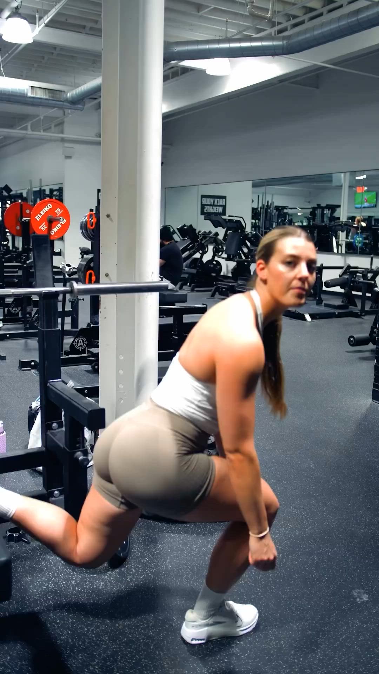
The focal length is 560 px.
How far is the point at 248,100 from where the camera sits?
1110cm

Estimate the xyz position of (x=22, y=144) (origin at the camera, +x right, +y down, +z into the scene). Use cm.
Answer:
(-517, -599, 1741)

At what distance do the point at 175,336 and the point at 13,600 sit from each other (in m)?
2.44

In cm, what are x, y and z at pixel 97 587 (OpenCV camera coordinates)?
(-32, 87, 194)

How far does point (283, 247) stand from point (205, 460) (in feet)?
1.74

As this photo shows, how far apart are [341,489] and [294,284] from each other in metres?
1.77

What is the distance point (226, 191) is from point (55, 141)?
15.3 ft

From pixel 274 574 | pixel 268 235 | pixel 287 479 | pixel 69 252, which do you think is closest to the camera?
pixel 268 235

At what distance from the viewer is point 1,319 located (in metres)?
6.49

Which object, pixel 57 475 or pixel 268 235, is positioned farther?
pixel 57 475

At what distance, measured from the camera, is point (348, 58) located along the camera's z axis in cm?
793

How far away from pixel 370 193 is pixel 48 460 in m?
8.24

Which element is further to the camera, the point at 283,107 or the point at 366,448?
the point at 283,107

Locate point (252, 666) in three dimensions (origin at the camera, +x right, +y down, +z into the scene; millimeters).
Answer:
(180, 941, 1603)

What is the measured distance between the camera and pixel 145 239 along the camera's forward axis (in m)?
2.21

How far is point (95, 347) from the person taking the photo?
5121 mm

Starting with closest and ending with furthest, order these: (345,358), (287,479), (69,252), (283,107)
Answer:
(287,479) < (345,358) < (283,107) < (69,252)

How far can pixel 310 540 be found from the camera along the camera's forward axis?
2.29m

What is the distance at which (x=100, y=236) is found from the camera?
223 centimetres

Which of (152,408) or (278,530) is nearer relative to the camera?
(152,408)

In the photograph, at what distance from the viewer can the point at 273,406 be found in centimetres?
150

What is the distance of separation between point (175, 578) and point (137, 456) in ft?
3.04

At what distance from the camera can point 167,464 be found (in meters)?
1.28
